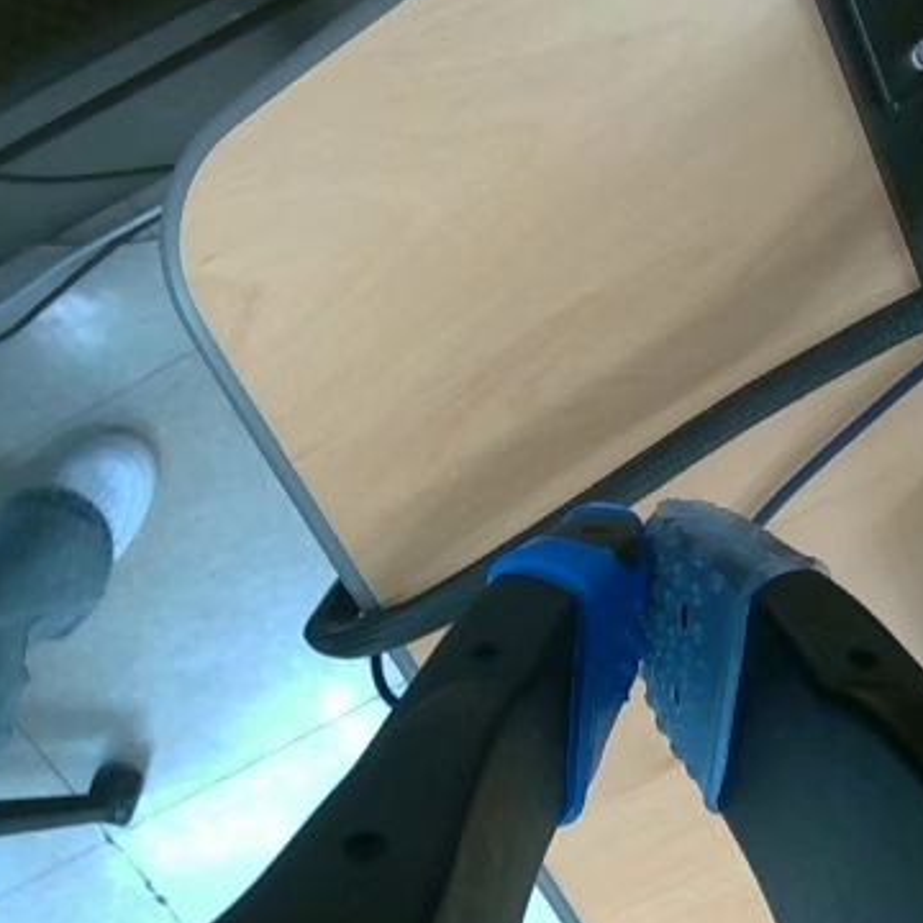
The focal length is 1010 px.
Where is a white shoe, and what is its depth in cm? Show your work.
Position in the image: (108, 473)
Opposite edges: (82, 441), (144, 516)
Apparent size = √((144 − 82)² + (516 − 441)²) = 97 px
Actual size ≈ 10.0 cm
Distance from the camera = focal length × actual size ÷ apparent size = 1010 × 10.0 ÷ 97 = 104.1 cm
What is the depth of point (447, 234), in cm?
35.0
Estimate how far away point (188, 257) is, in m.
0.344
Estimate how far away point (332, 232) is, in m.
0.345
